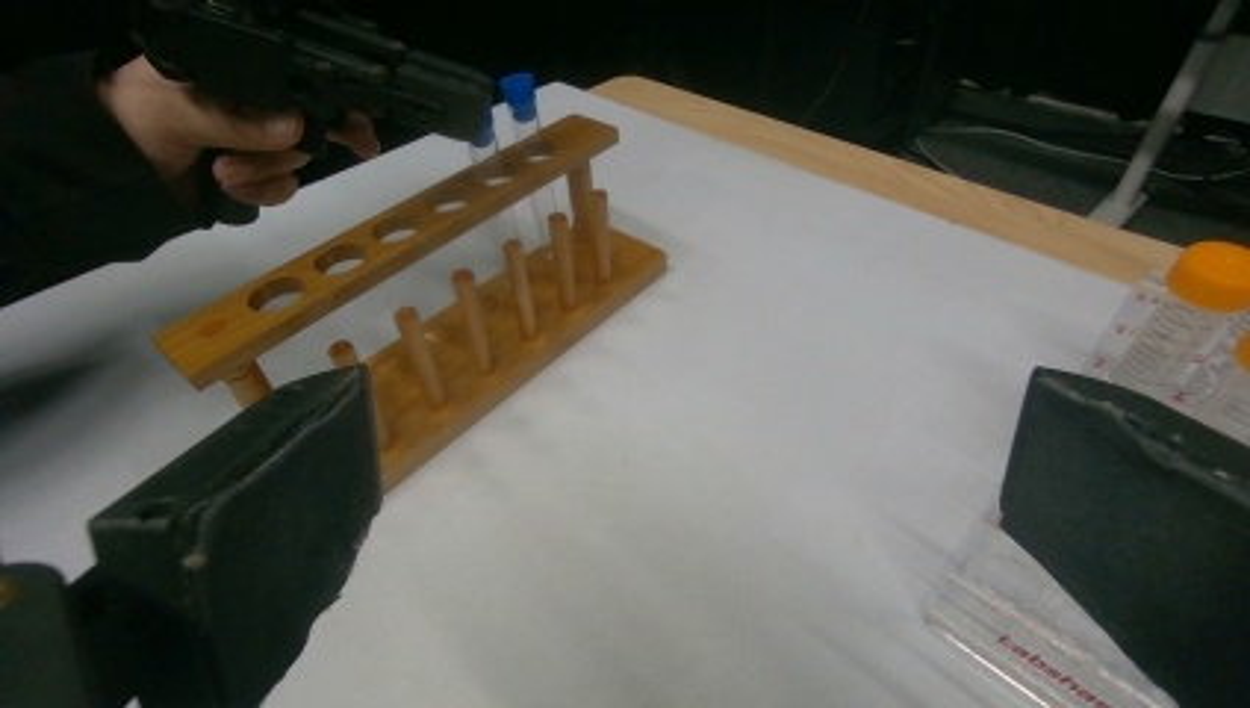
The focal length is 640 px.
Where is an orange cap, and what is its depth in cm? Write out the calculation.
Location: (1210, 275)
Endpoints: (1208, 243), (1208, 308)
Span in the image = 308 - 243 = 65 px
Actual span ≈ 2.0 cm
Distance from the camera = focal length × actual span / span in the image = 640 × 2.0 / 65 = 19.7 cm
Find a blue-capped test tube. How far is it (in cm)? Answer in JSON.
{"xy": [517, 81], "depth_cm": 31.5}
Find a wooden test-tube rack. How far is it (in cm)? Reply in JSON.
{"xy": [467, 352], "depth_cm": 33.2}
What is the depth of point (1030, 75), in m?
1.865
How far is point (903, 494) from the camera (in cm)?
27.3
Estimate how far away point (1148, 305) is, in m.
0.248
